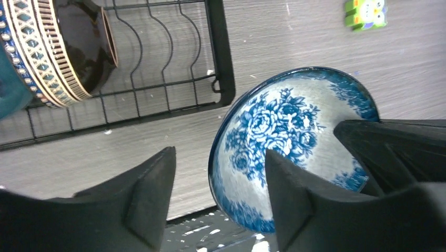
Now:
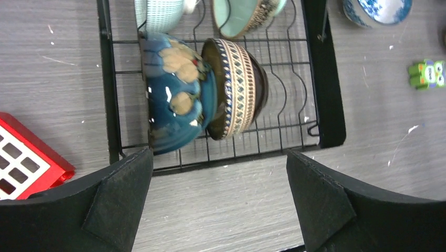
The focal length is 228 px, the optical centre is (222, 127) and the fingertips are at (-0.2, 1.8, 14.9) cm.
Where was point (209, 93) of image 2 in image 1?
out of view
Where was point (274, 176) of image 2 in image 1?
[170, 140]
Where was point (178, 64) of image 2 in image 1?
out of view
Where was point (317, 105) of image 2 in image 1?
[215, 56]
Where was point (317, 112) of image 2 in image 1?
[215, 63]
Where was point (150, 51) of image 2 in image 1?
out of view
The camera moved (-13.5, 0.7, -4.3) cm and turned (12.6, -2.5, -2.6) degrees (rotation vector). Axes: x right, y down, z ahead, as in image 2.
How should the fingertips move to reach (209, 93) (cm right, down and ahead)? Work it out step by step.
Same point in image 1: out of view, so can't triangulate
Depth: about 20.6 cm
Right of the camera = (x - centre x) * depth / focal length = (209 - 222) * 20.6 / 228 = -1.2 cm
Down from the camera = (y - centre y) * depth / focal length = (93 - 127) * 20.6 / 228 = -3.1 cm
Offset = (right, down, depth) - fingertips = (-1.2, -3.1, 20.6) - (-0.2, 1.8, 14.9) = (-1.0, -4.9, 5.7) cm
Would closing now pinch that exact spot? no
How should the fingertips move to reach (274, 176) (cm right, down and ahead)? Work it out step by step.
Same point in image 1: (170, 140)
Lens distortion: small
Without the rotation = (170, 140) rotated by (-12.6, 2.5, 2.6) degrees = (177, 189)
Disparity in x = 177 - 274 = -97 px
Pixels from centre = 177 - 222 = -45 px
Depth = (focal length * move right - pixels from centre * move ahead) / disparity = (228 * (-13.5) - (-45) * (-4.3)) / (-97) = (-3078 - 193.5) / (-97) = -3271.5 / (-97) = 33.7 cm
Right of the camera = (x - centre x) * depth / focal length = (274 - 222) * 33.7 / 228 = 7.7 cm
Down from the camera = (y - centre y) * depth / focal length = (176 - 127) * 33.7 / 228 = 7.2 cm
Offset = (right, down, depth) - fingertips = (7.7, 7.2, 33.7) - (-0.2, 1.8, 14.9) = (7.9, 5.4, 18.8) cm
Would closing now pinch that exact spot? no
